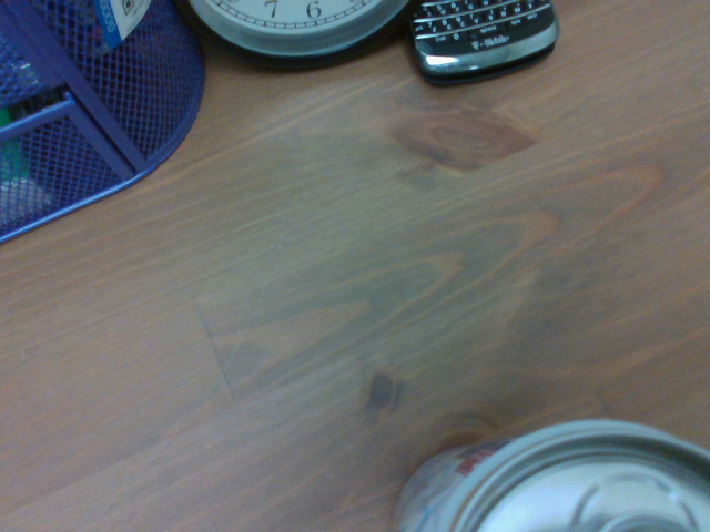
(1) What's the length of the vector from the surface at <122, 198> to the surface at <611, 173>? [cm]
Solution: 18.6 centimetres
(2) how far away is the surface at <82, 73> from the camera in this shot
[cm]
Solution: 19.9 centimetres
(3) What's the camera's distance to the surface at <301, 413>? [cm]
Solution: 23.3 centimetres
(4) Camera-to-surface at <198, 366> range? [cm]
Solution: 23.8 centimetres
(5) Tell me how far into the scene the surface at <122, 198> sits, measured from the camera. [cm]
Solution: 25.7 centimetres
